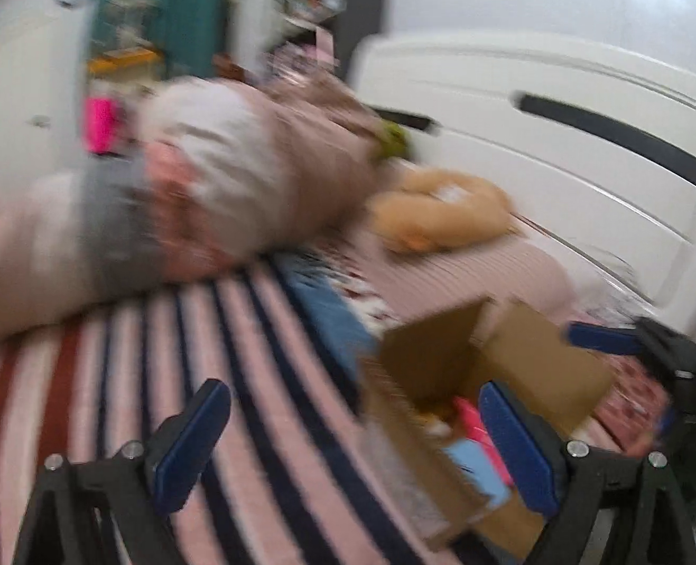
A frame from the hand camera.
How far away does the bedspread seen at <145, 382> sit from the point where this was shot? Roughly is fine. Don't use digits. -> Fifteen inches
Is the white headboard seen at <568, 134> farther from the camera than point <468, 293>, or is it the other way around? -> The white headboard seen at <568, 134>
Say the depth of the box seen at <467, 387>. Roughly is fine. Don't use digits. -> Thirteen inches
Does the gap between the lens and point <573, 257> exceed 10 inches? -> Yes
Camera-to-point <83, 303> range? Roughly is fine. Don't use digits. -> Seventeen inches
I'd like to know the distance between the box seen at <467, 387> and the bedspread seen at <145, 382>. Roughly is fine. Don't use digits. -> Seventeen inches
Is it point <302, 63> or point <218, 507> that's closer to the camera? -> Point <218, 507>
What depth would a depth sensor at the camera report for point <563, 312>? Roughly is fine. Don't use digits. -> Eighteen inches
